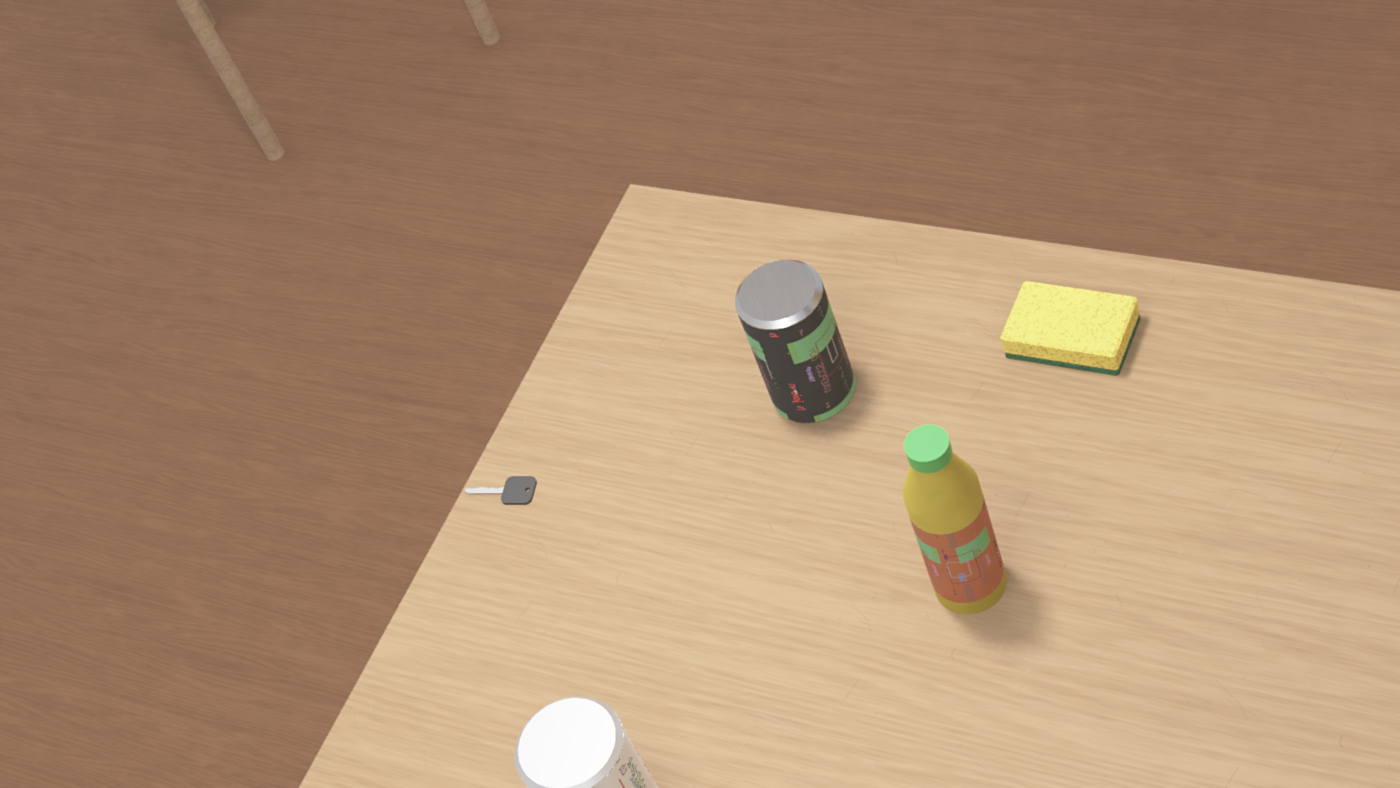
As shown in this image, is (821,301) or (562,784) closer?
(562,784)

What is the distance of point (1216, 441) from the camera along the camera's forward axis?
1644 millimetres

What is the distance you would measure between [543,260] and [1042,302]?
161.8 cm

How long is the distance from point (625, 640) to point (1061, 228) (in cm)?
153.3

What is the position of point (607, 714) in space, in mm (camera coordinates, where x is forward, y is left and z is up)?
(1503, 60, -209)

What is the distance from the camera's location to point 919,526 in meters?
1.539

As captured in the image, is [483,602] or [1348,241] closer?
[483,602]

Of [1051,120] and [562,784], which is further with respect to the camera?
[1051,120]

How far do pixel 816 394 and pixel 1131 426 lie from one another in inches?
9.14

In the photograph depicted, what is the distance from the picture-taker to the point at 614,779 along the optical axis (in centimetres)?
148.9

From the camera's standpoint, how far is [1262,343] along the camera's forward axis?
5.532 feet

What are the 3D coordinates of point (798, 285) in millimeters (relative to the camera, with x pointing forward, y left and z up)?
(1675, -72, 79)

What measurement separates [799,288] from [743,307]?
0.043 m

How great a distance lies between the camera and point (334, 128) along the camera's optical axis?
357.2 cm

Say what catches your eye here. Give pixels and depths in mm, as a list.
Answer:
- key [512,490]: 1785 mm
- sponge [1071,328]: 1709 mm

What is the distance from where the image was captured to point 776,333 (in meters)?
1.665

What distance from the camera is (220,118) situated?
3661mm

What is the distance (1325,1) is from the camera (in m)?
3.182
